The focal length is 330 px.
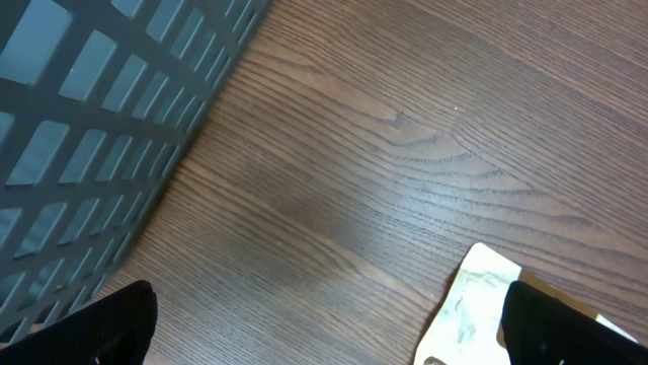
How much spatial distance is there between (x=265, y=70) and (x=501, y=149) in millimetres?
213

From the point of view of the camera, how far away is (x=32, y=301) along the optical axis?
16.7 centimetres

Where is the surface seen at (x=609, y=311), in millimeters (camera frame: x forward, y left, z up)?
(274, -239, -108)

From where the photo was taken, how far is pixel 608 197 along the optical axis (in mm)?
276

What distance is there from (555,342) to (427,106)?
0.239m

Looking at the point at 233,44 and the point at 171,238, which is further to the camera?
the point at 171,238

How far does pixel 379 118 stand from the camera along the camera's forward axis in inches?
11.06

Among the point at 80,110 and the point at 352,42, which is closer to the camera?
the point at 80,110

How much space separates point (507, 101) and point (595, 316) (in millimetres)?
194

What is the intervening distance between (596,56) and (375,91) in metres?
0.192

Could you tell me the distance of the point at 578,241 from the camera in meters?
0.276

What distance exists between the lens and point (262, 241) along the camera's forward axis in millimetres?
282

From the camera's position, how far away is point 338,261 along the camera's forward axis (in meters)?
0.280

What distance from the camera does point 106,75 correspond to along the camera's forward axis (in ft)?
0.423

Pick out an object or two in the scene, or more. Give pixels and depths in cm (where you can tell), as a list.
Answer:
- pale pouch (471, 304): 9.6 cm
- grey mesh basket (91, 132)

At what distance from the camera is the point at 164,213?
28.4 centimetres

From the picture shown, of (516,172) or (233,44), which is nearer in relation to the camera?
(233,44)

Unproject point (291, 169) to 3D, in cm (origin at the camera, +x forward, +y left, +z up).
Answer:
(28.2, 2.9, 1.1)
